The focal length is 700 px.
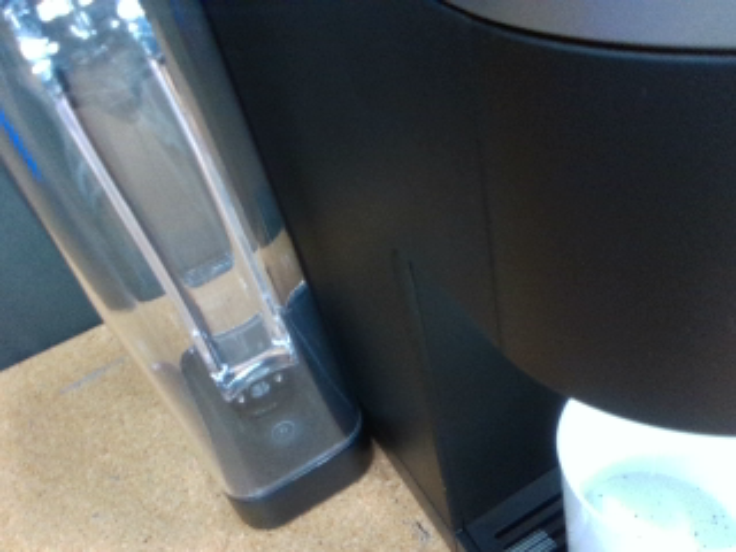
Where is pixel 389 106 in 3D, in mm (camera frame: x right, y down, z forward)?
(2, -35, 146)

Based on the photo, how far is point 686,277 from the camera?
0.360 ft

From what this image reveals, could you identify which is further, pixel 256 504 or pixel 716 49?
pixel 256 504

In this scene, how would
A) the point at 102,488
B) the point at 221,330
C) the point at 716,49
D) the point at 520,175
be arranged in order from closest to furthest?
the point at 716,49
the point at 520,175
the point at 221,330
the point at 102,488

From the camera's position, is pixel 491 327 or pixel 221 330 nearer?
pixel 491 327

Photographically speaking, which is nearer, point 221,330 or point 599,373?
point 599,373

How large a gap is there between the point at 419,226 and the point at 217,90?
0.094 m

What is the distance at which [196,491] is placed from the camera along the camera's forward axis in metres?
0.376

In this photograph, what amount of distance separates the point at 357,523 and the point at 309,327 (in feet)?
0.365

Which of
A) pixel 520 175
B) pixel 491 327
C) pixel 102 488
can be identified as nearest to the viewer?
pixel 520 175

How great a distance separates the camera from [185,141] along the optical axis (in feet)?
0.575

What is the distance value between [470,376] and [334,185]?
0.085 metres

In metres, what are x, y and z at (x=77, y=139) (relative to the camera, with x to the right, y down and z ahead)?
(-0.076, -0.034, 0.178)

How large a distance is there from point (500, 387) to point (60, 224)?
0.512 ft

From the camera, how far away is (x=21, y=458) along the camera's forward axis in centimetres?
41.5

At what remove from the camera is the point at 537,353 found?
0.144 meters

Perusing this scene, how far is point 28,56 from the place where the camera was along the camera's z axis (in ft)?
0.543

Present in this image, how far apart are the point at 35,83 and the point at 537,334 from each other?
0.430ft

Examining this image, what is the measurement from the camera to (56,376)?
46.0 cm

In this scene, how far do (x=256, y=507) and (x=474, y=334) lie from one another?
0.167m

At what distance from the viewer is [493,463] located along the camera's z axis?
0.285 meters

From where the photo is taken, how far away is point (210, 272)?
0.652 ft

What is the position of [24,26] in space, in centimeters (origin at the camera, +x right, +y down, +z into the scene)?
(-8.1, -5.7, 16.2)
